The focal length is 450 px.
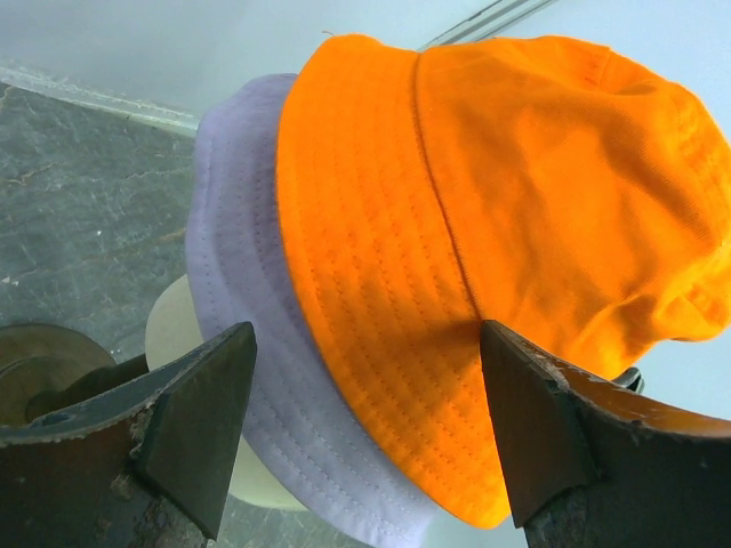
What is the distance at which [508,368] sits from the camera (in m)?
0.117

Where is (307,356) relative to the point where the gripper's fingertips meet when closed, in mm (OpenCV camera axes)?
(-20, 10, 4)

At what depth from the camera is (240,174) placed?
168 mm

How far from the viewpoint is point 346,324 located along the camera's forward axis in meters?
0.143

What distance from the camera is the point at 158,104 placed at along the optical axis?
0.598m

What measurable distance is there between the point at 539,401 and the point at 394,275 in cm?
6.1

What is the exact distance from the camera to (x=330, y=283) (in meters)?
0.141

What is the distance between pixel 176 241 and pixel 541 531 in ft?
1.858

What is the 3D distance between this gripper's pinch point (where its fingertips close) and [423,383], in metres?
0.026

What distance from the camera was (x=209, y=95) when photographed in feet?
2.051

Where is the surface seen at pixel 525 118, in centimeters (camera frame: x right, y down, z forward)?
(4.8, -4.9, 13.9)

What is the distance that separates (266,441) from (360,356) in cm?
4.3

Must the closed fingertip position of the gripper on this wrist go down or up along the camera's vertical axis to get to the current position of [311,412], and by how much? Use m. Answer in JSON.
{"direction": "down", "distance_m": 0.029}

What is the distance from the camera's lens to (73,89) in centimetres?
49.7

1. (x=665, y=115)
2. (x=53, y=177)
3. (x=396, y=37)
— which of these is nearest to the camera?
(x=665, y=115)

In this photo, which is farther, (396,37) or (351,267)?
(396,37)

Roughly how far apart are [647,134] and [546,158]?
28 millimetres

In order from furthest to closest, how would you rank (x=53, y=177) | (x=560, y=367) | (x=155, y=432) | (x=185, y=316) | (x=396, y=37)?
1. (x=396, y=37)
2. (x=53, y=177)
3. (x=185, y=316)
4. (x=560, y=367)
5. (x=155, y=432)

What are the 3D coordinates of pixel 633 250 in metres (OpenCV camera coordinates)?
(0.081, -0.007, 0.137)

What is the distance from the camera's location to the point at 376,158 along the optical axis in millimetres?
149

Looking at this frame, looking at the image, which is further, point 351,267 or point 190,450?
point 351,267

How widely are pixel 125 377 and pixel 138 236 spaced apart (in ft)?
0.881

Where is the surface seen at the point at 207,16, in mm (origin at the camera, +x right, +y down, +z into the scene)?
(-178, -276, 475)

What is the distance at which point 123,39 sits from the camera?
1.515ft

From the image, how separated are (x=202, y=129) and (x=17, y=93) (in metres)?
0.426

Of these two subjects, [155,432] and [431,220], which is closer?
[155,432]

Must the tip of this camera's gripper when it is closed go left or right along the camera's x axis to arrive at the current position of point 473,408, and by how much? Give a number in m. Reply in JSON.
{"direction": "right", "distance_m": 0.037}
